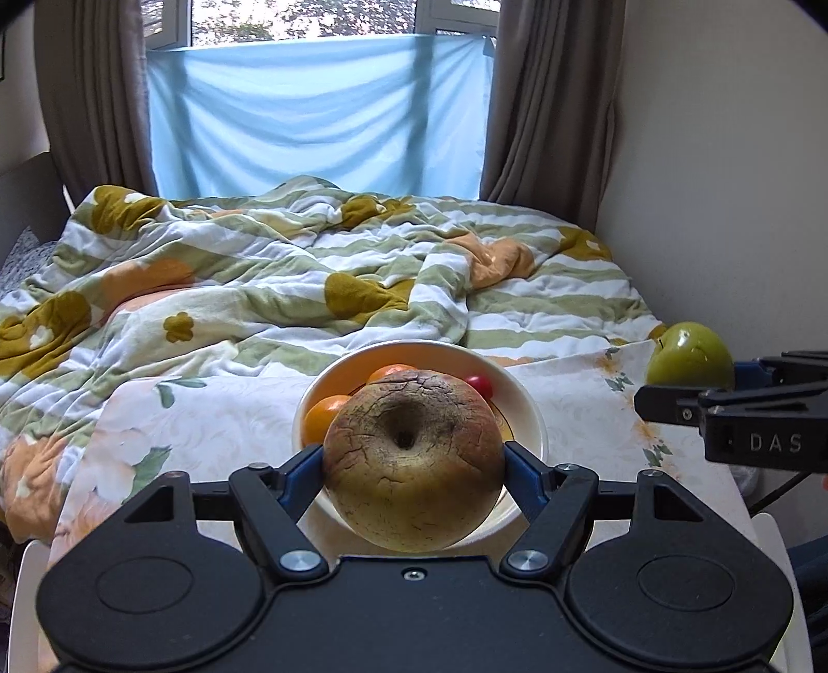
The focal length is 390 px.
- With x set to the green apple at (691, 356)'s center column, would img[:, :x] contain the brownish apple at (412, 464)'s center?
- yes
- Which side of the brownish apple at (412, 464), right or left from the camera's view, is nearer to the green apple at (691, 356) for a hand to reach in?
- right
